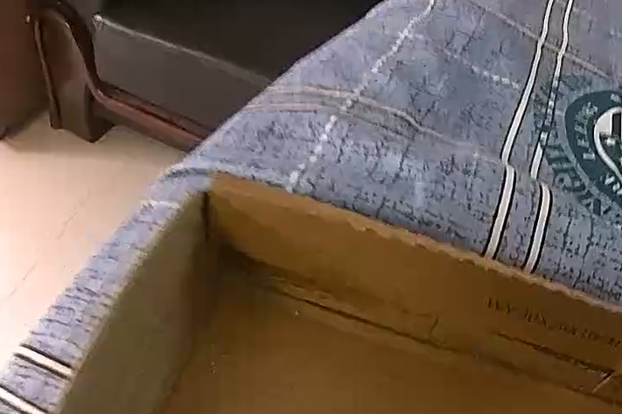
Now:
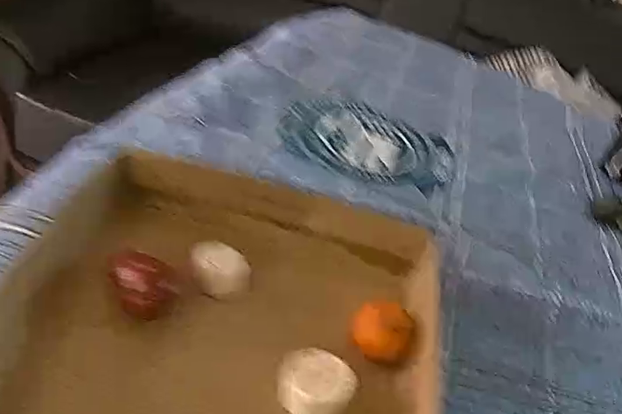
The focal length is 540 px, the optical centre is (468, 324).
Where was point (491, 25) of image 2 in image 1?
out of view
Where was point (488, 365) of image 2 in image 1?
out of view
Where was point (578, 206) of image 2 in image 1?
out of view
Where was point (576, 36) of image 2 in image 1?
out of view
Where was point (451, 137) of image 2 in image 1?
out of view
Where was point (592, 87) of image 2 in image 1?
out of view
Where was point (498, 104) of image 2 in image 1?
out of view
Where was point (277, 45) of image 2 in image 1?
out of view
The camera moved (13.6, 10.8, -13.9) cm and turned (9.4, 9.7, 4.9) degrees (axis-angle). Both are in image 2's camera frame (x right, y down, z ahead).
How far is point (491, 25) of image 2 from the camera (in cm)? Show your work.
Match in image 1: out of view, so can't triangulate
Depth ≈ 121.3 cm
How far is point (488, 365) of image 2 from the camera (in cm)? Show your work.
Match in image 1: out of view, so can't triangulate
Depth ≈ 32.2 cm
